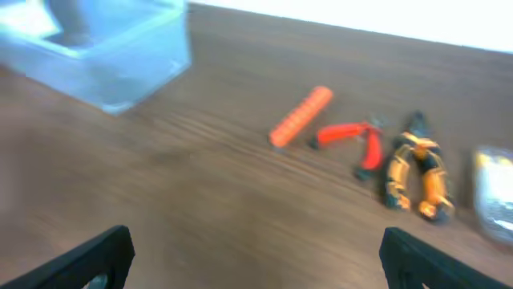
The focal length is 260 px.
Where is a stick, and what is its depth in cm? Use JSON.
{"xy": [300, 116], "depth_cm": 32.0}
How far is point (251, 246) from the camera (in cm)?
22.8
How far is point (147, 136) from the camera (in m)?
0.331
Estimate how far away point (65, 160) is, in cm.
30.5
